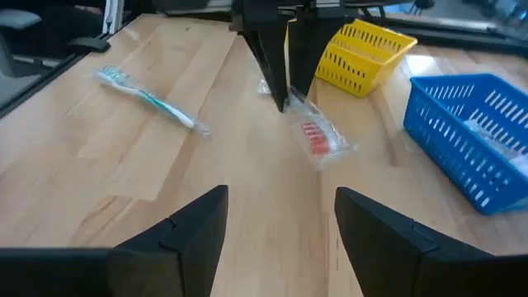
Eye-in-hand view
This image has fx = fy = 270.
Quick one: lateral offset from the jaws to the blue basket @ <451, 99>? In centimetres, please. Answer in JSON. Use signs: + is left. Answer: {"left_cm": -21.1}
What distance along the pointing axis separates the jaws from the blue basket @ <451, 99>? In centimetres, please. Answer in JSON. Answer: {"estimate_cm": 21.6}
